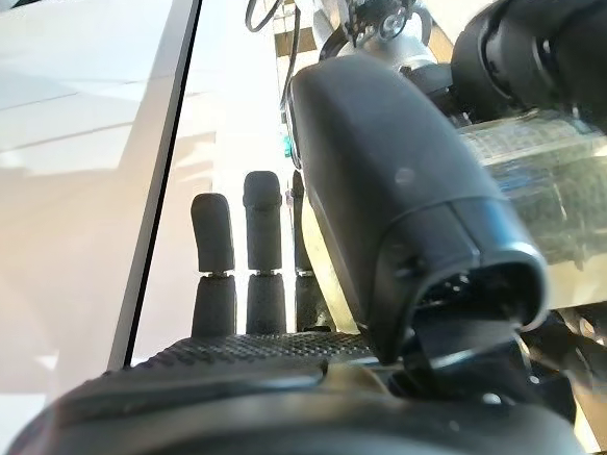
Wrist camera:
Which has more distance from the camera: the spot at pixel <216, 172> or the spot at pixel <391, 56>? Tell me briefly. the spot at pixel <216, 172>
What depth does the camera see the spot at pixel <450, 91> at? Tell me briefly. It's about 16.1 cm away.
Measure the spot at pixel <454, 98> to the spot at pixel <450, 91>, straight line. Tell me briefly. Somewhere around 0.5 cm.
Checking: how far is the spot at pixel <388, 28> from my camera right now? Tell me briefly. It's 16.7 cm away.
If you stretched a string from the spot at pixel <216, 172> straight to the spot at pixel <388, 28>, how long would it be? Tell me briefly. 17.0 cm or so.
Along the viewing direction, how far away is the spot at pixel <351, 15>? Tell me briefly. 16.0 cm from the camera.
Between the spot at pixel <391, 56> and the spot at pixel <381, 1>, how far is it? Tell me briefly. It's about 2.6 cm.
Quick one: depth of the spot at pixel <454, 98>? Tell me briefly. Roughly 16.0 cm from the viewpoint.
